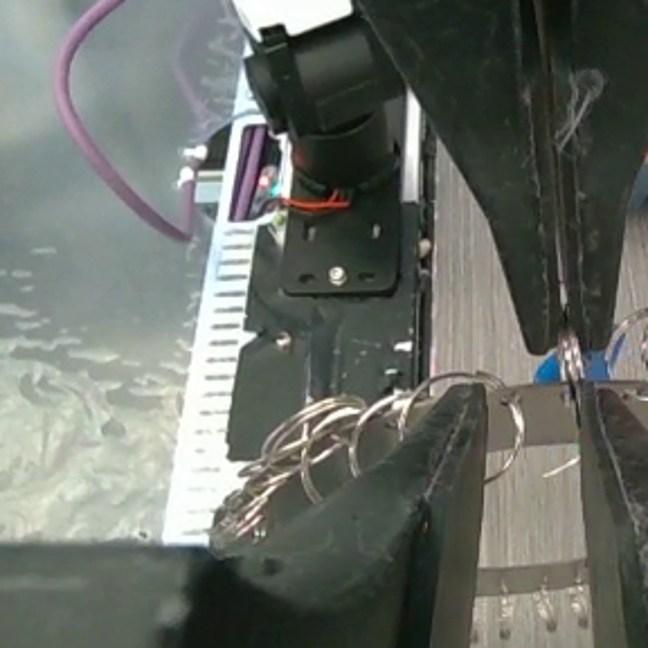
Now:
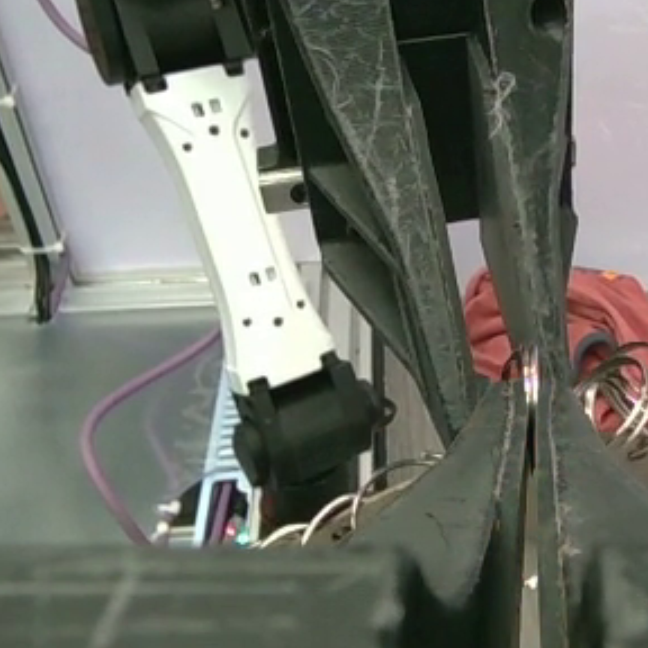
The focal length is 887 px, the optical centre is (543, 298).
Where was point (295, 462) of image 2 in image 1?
[317, 114]
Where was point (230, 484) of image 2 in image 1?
[263, 129]
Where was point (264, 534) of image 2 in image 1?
[299, 186]
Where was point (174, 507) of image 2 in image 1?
[200, 151]
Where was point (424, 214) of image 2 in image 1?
moved
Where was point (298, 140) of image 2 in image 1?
moved
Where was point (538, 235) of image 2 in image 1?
moved
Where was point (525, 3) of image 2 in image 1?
moved
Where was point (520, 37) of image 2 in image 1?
moved
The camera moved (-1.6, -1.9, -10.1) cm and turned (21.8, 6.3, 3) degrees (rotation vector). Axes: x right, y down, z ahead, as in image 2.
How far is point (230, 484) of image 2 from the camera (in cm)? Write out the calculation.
In image 1: (263, 129)
Lens distortion: small
Corrected for the turn = (263, 129) rotated by (-21.8, -6.3, -3) degrees = (149, 489)
Shift in x = 149 − 230 = -81 px
Pixels from centre = 149 − 543 = -394 px
Depth = (focal length × move right − pixels from centre × move ahead) / shift = (887 × (-1.6) − (-394) × (-10.1)) / (-81) = (-1419.2 − 3979.4) / (-81) = -5398.6 / (-81) = 66.6 cm
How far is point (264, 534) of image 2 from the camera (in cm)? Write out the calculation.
In image 1: (299, 186)
Lens distortion: small
Corrected for the turn = (299, 186) rotated by (-21.8, -6.3, -3) degrees = (184, 548)
Shift in x = 184 − 264 = -80 px
Pixels from centre = 184 − 543 = -359 px
Depth = (focal length × move right − pixels from centre × move ahead) / shift = (887 × (-1.6) − (-359) × (-10.1)) / (-80) = (-1419.2 − 3625.9) / (-80) = -5045.1 / (-80) = 63.1 cm
